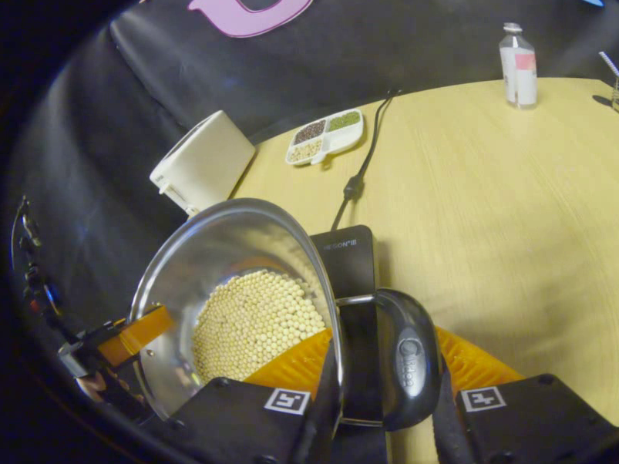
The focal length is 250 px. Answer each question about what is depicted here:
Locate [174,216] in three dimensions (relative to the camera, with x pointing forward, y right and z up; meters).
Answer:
(0.548, -0.342, 0.038)

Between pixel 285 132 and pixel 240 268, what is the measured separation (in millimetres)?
449

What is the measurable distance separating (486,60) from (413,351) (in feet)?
2.059

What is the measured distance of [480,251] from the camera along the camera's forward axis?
0.194 m

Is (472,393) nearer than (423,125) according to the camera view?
Yes

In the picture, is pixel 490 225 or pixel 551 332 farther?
pixel 490 225

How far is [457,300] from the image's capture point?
183mm

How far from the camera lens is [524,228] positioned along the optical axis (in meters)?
0.177

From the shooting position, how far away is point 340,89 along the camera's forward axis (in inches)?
18.93

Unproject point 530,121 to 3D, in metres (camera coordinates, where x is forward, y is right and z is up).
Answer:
(0.238, 0.337, 0.210)

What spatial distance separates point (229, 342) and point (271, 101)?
0.572 meters

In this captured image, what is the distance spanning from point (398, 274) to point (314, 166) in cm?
26.7

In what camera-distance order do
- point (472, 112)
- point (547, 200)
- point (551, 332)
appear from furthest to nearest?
point (472, 112) → point (547, 200) → point (551, 332)

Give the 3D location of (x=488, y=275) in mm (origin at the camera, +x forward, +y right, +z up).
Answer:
(177, 158, -47)

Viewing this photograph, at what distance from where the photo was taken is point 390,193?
298 millimetres

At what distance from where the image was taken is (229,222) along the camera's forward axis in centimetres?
22.1

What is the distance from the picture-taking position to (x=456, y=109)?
0.338 m

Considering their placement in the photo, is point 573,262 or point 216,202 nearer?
point 573,262

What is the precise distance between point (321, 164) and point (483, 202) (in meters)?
0.270

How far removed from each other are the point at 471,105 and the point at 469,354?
46.5cm

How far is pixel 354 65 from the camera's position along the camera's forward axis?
0.419 m

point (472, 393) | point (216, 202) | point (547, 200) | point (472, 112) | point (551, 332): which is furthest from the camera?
point (216, 202)

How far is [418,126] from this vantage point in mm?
356
